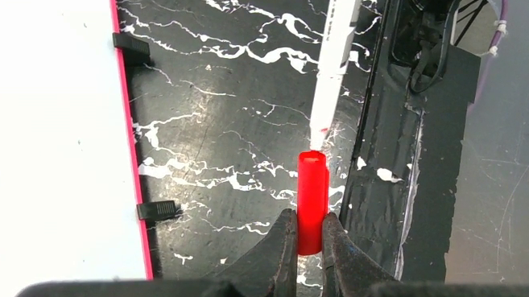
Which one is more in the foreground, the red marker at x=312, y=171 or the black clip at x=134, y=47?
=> red marker
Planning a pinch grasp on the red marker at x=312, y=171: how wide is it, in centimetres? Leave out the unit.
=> 1.2
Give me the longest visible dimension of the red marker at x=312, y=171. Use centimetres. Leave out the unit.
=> 4.1
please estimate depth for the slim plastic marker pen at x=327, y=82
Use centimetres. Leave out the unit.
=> 11.8
